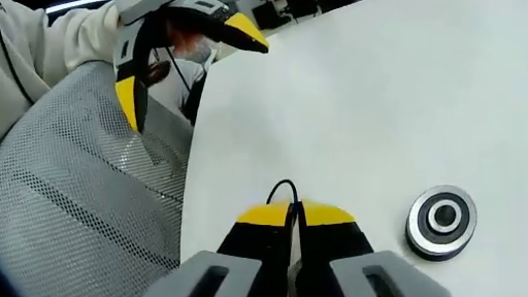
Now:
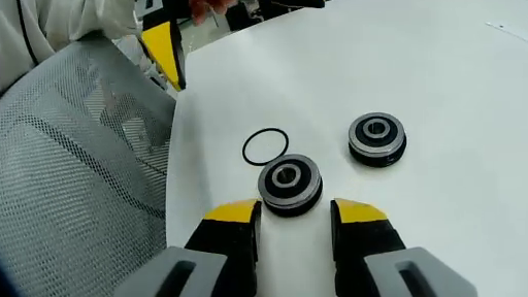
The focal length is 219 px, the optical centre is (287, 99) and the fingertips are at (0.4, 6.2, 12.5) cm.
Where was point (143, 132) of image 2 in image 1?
[157, 156]
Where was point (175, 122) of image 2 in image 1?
[194, 144]
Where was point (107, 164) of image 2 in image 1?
[111, 219]
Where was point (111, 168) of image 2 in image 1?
[116, 222]
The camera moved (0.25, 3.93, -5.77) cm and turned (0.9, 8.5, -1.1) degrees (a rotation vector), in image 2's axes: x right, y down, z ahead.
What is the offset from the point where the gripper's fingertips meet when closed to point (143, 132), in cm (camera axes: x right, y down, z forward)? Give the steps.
In image 1: (157, 156)
Lens distortion: too large to triangulate
Depth ≈ 24.7 cm
Right of the camera ≈ -19.4 cm
Down from the camera ≈ 4.5 cm
From the fingertips = (right, down, depth) - fingertips = (-19.4, 4.5, 24.7) - (0.4, 6.2, 12.5) = (-19.8, -1.7, 12.2) cm
Is that point where the fingertips would close? no
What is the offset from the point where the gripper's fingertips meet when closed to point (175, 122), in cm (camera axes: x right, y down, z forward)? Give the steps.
In image 1: (194, 144)
Lens distortion: too large to triangulate
Depth ≈ 27.0 cm
Right of the camera ≈ -15.3 cm
Down from the camera ≈ 3.2 cm
From the fingertips = (right, down, depth) - fingertips = (-15.3, 3.2, 27.0) - (0.4, 6.2, 12.5) = (-15.7, -3.0, 14.5) cm
Is that point where the fingertips would close? no
